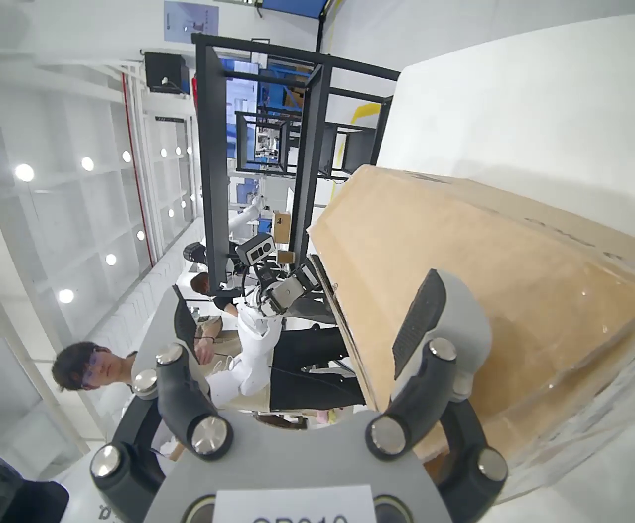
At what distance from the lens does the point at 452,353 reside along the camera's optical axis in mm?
69

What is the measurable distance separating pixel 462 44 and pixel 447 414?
168.7 cm

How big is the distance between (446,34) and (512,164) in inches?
61.51

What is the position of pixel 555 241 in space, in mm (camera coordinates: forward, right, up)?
(101, 112, 10)

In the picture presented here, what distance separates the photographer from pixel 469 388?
0.073 meters

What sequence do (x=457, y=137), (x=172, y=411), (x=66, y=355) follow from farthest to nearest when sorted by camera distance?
(x=66, y=355)
(x=457, y=137)
(x=172, y=411)

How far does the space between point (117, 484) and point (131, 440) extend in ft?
0.039

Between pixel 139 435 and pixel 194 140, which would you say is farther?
pixel 194 140

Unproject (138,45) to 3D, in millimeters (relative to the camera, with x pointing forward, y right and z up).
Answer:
(2807, -2213, 2828)

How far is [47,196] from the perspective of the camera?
3101mm

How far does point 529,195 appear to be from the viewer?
249mm

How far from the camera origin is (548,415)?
0.297 feet

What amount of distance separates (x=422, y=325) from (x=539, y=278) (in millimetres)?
71

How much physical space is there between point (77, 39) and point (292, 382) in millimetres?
4682

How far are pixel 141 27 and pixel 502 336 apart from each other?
4.590 metres

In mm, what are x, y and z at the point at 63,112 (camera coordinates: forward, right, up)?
(3175, -3610, 2227)

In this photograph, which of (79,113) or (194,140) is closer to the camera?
(79,113)

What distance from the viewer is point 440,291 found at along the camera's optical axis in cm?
8.3

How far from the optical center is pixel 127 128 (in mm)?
4485

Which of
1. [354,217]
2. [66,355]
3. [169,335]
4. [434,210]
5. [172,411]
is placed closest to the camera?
[172,411]

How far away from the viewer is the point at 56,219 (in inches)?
129.35

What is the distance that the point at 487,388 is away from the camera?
10.3 cm

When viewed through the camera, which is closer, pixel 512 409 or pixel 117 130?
pixel 512 409
